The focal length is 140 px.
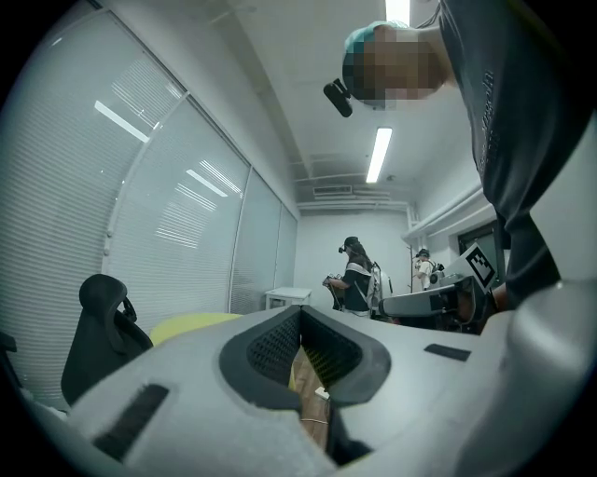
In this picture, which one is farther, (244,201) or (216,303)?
(244,201)

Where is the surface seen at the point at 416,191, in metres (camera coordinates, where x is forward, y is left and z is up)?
(2.510, -2.665, 1.032)

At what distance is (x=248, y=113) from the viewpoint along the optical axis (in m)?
1.375

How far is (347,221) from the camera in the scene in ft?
9.937

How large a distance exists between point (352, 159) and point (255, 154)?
1713mm

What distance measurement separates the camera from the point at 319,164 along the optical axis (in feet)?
8.295

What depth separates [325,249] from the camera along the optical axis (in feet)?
9.848

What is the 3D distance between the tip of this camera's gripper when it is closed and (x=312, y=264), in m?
2.941

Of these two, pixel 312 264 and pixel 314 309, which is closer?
pixel 314 309

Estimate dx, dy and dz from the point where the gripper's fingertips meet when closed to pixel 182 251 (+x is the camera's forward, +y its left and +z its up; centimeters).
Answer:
(73.2, 82.9, -4.4)

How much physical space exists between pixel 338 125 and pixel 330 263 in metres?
2.516

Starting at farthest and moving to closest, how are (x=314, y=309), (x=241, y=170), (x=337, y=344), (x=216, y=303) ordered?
(x=241, y=170) → (x=216, y=303) → (x=314, y=309) → (x=337, y=344)

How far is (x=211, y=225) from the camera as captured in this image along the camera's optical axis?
110.1 centimetres

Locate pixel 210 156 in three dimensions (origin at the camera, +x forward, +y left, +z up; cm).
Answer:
(102.9, 76.9, 72.4)

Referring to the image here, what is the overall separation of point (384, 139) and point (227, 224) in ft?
6.672

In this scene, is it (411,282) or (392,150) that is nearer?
(392,150)

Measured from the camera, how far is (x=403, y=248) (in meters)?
2.610

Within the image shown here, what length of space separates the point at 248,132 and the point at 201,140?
0.726 m

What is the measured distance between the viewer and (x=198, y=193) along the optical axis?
37.84 inches

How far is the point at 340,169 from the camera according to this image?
100.16 inches

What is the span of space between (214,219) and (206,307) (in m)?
0.769

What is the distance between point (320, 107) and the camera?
1509 millimetres

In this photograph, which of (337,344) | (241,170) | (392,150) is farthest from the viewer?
(392,150)

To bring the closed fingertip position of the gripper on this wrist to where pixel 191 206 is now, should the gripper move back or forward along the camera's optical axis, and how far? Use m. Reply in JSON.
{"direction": "forward", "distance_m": 0.803}

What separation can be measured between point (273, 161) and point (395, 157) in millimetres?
2119

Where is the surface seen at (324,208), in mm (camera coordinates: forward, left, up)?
(3031, -593, 647)

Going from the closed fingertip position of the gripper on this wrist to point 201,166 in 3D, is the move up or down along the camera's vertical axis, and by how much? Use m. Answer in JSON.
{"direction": "up", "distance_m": 0.643}
